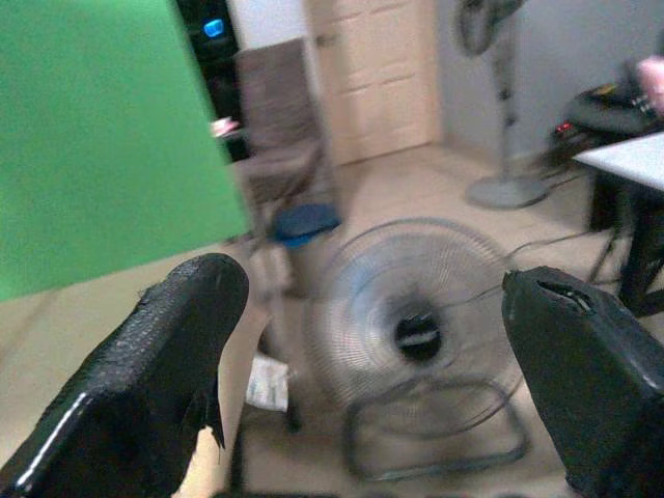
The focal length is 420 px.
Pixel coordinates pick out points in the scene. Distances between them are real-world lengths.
Q1. Distance, the point at (44,342) to the point at (42,367)? Tell me briefly.
A1. Just about 4.6 centimeters.

Q2. Is the camera closer to the point at (131,167) than to the point at (42,367)?
A2. No.

Q3. How far away does the point at (130,146) sit from the point where this was shot? Tell me briefly.
A3. About 46.0 centimeters.

Q4. Determine whether the point at (457,448) is positioned at a distance of less than 60 centimeters from the camera.
A4. No.

Q5. Estimate the distance from the camera to the point at (522,280). Answer in a sentence.
A5. That's 9.1 centimeters.

Q6. please estimate depth for the point at (524,298)
Answer in a sentence.
A6. Its depth is about 9.0 centimeters.

Q7. Is the point at (44,342) nearer than 94 centimeters to the camera or not?
A7. Yes.

